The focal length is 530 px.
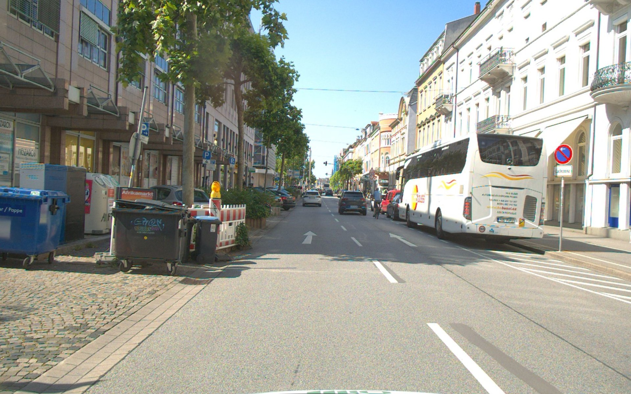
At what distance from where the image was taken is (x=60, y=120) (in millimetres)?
21781

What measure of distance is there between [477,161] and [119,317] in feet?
40.8

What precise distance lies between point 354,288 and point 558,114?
22.9 meters

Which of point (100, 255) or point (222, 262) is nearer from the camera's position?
point (100, 255)

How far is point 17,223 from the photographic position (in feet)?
29.4

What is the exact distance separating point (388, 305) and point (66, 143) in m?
20.7

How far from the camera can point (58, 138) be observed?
74.9 ft

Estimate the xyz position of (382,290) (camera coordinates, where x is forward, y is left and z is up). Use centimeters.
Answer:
(836, -97, -145)

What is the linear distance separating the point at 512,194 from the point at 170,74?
33.5ft

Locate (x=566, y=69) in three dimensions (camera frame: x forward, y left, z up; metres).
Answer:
(26.93, -12.47, 6.00)

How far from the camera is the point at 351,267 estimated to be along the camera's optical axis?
1085cm

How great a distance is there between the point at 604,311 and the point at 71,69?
22.4m

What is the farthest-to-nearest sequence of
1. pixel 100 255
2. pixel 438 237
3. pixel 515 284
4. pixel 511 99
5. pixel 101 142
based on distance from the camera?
pixel 511 99 > pixel 101 142 > pixel 438 237 > pixel 100 255 > pixel 515 284

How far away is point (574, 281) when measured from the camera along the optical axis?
409 inches

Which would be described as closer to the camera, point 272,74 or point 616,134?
point 272,74

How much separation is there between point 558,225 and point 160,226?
2311 centimetres

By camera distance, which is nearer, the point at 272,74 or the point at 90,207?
the point at 90,207

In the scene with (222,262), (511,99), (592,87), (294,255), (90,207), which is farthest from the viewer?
(511,99)

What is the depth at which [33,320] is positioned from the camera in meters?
5.95

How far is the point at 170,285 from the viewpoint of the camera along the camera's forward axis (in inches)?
332

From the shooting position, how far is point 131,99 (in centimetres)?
3038

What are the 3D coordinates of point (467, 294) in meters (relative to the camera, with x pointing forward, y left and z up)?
(8.12, -2.25, -1.46)

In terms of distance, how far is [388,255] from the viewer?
42.0 ft
